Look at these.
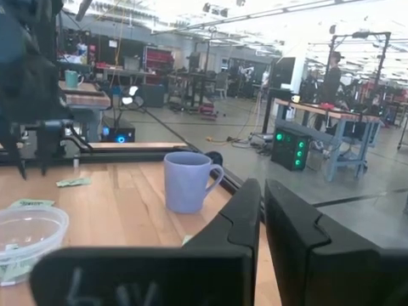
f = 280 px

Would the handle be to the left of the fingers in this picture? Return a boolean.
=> true
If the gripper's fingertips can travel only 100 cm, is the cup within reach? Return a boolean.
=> true
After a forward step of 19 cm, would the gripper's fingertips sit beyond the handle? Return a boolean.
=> false
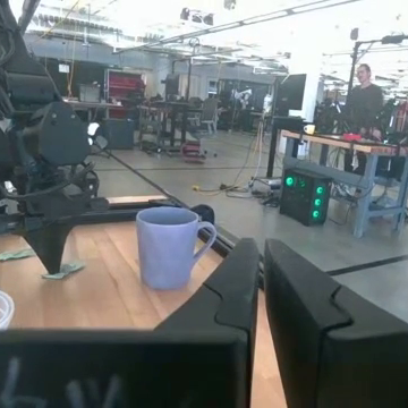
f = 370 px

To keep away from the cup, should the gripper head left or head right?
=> right
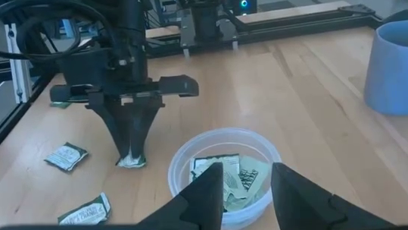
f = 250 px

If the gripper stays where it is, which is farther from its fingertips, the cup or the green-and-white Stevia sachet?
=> the cup
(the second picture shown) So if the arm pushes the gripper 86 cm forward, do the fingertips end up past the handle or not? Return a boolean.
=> true
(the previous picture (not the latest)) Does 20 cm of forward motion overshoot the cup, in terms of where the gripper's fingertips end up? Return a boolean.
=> false
